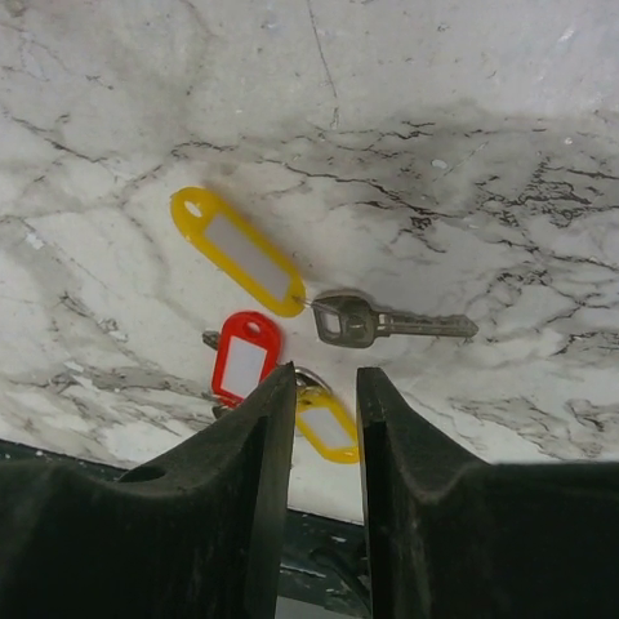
Sideways direction for the yellow tag at <236, 250> to reach alignment with the gripper, in image terms: right.
To reach the red tag at <244, 355>, the bare key would have to move horizontally in the image, toward the left.
Toward the red tag at <244, 355>, the yellow tag at <236, 250> must move in the image in this vertical direction: down.
